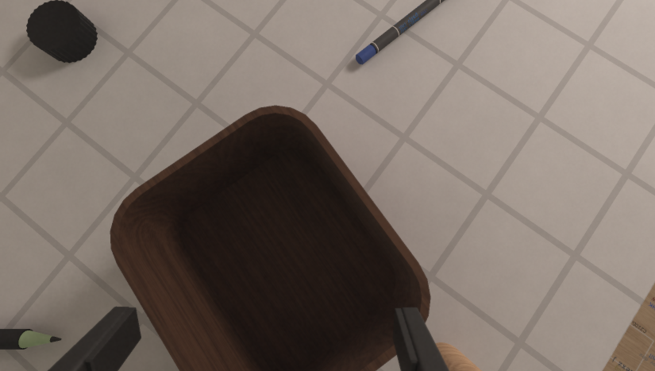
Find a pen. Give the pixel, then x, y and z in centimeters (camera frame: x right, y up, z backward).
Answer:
(400, 27), at (4.4, 9.6, -21.2)

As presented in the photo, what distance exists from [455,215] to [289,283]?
0.101m

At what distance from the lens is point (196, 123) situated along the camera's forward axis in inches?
8.38

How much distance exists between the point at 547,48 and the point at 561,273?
0.441 feet

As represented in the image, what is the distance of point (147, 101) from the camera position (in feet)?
0.709

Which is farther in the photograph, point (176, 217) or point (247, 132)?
point (176, 217)

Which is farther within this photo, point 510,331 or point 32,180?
point 32,180

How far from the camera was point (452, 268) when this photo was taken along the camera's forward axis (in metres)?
0.195

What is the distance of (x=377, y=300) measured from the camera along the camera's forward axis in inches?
7.50

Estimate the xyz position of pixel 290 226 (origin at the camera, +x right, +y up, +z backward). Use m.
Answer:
(-0.021, -0.024, -0.198)

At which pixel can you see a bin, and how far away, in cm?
(266, 256), 19.6 cm

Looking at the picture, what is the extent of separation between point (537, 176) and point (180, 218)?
20.4 centimetres

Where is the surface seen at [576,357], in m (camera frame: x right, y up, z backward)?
(0.132, -0.091, -0.186)

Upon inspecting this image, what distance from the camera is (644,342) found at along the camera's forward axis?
2.822 ft

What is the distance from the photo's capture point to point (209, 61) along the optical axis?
0.219 m

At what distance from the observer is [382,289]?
19.1 cm

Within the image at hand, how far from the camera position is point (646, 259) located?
0.634 ft

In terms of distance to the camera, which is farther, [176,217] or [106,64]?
[106,64]

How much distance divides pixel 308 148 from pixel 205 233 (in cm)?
7.7

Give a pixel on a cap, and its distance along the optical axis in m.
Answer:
(62, 31), 0.208 m
